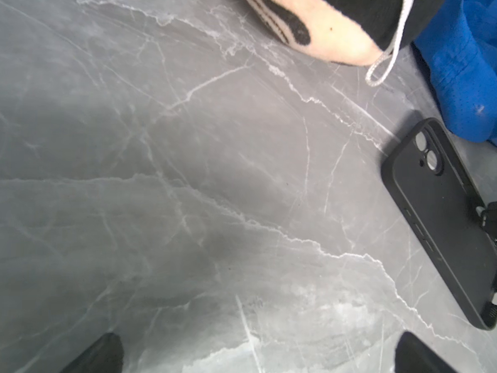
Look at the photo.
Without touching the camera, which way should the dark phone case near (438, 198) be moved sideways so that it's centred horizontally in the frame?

left

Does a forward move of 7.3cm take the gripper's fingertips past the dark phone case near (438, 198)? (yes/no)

no

